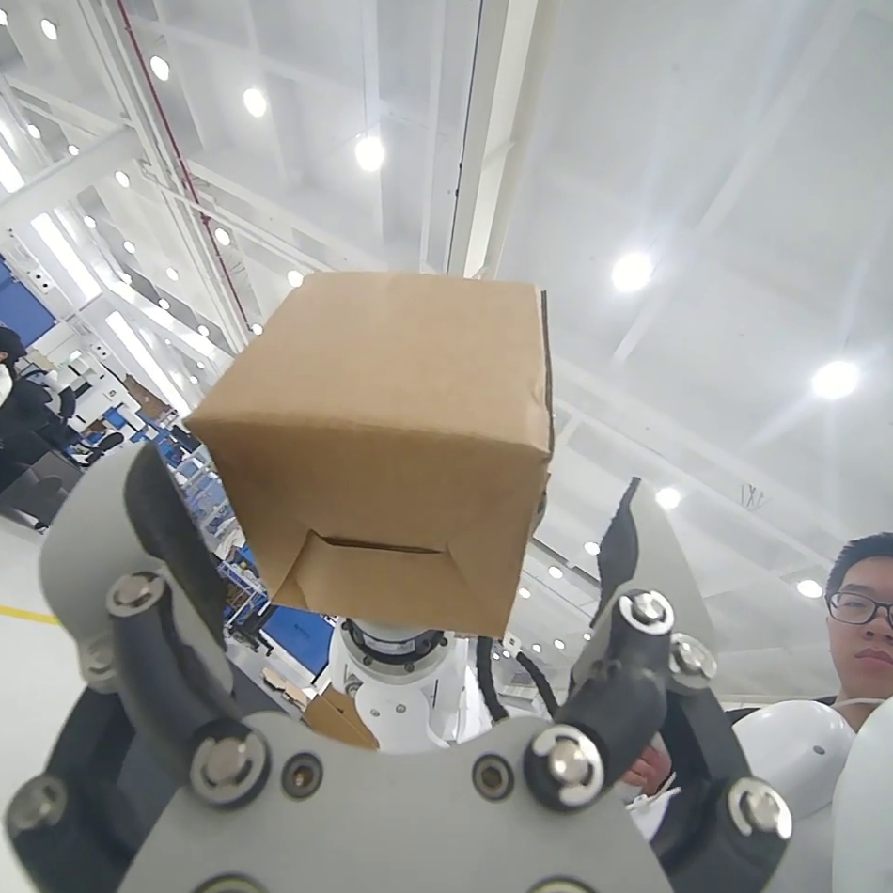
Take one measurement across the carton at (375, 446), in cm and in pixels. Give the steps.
Actual size ≈ 7.6 cm
Opposite edges: (190, 428), (550, 464)
Size in pixels = √((550 - 190)² + (464 - 428)²) = 362 px
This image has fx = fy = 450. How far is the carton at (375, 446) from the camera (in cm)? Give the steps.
Distance = focal length · actual size / size in pixels = 450 · 7.6 / 362 = 9.4 cm
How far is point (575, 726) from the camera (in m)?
0.067
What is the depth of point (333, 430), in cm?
9.1
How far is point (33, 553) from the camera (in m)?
3.590
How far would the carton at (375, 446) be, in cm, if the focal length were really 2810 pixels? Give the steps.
Distance = focal length · actual size / size in pixels = 2810 · 7.6 / 362 = 59.0 cm
